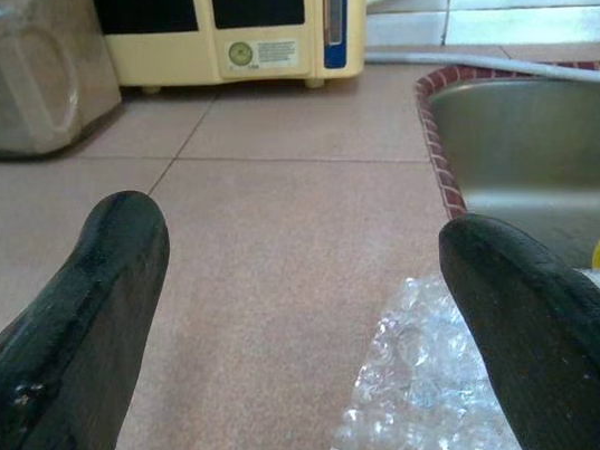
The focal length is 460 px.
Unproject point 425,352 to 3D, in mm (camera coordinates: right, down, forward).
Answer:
(39, 40, 143)

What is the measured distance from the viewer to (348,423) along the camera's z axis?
14.3cm

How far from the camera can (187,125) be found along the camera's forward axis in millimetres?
364

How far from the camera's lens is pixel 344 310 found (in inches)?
7.92

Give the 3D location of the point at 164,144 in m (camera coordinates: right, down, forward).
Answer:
(-0.103, -0.061, 0.338)

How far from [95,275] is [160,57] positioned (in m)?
0.347

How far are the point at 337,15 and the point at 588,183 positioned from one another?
0.333 meters

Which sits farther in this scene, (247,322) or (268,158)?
(268,158)

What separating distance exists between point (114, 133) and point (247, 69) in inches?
4.75

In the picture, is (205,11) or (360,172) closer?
(360,172)

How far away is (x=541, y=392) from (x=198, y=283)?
172mm

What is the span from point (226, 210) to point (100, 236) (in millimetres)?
187

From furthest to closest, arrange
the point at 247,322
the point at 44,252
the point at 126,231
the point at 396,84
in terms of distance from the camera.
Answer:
the point at 396,84 → the point at 44,252 → the point at 247,322 → the point at 126,231

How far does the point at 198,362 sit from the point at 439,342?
3.77 inches

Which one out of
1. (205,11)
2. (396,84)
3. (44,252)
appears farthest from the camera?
(396,84)

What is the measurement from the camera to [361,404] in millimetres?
145

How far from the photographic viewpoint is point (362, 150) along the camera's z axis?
32.3cm

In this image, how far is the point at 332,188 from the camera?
0.285 m

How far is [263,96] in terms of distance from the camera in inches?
15.90

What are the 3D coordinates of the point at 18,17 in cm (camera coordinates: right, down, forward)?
(-17.6, -13.0, 27.0)

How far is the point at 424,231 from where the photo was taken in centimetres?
24.9

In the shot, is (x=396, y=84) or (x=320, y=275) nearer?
(x=320, y=275)

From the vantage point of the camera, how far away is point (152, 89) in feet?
1.323
